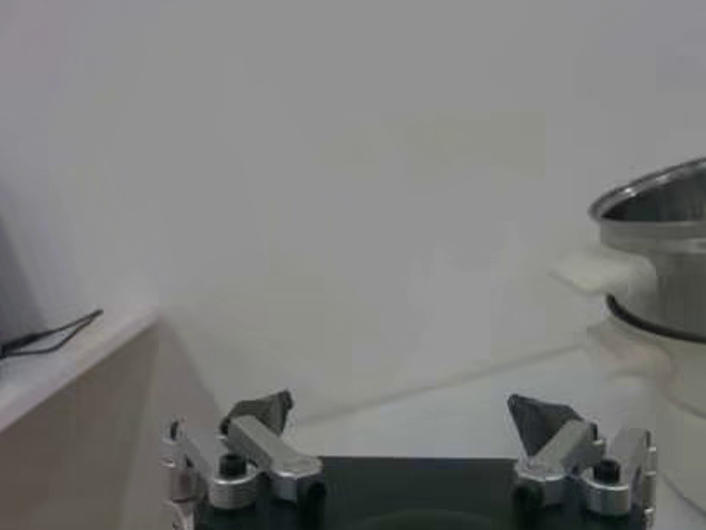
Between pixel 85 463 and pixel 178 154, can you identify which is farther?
pixel 85 463

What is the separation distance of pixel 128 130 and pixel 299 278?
0.29m

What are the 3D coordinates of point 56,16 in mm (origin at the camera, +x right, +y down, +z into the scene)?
(-366, -307, 716)

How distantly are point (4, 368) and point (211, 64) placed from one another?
1.376 feet

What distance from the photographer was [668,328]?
34.8cm

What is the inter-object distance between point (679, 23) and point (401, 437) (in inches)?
22.77

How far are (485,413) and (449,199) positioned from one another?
0.26 meters

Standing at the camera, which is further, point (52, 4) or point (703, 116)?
point (52, 4)

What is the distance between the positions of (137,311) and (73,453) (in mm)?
250

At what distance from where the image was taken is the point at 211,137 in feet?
2.37

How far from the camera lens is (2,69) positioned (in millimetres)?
737

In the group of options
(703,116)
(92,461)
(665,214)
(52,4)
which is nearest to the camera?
(665,214)

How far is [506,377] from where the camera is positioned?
2.300 ft

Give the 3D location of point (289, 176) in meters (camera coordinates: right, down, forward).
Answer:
(-0.079, -0.110, 0.719)

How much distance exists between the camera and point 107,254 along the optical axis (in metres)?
0.77

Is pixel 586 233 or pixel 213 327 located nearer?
pixel 586 233

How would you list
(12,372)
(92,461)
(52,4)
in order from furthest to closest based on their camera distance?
(92,461) > (52,4) > (12,372)

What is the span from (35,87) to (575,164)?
2.244ft

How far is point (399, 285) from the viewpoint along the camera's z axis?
2.392 ft

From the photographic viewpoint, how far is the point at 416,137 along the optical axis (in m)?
0.69

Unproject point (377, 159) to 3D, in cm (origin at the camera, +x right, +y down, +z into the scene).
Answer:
(3.1, -13.0, 70.3)

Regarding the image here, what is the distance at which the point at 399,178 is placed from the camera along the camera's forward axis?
0.70 m

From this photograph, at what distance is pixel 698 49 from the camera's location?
2.097 feet
